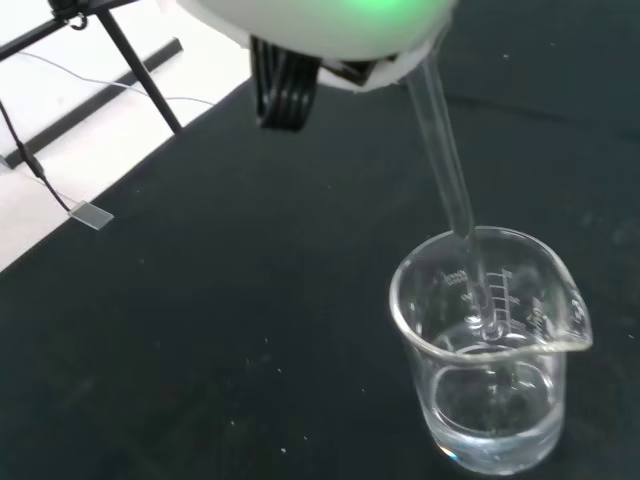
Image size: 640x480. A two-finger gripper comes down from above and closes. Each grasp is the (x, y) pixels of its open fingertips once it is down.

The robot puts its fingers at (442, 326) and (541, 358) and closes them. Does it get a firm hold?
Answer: No

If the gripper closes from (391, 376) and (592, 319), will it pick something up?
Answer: Yes

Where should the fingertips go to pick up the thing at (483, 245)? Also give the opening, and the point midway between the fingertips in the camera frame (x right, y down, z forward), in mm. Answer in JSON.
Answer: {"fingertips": [[378, 339], [606, 321]], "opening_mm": 90, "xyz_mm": [67, 37, 251]}

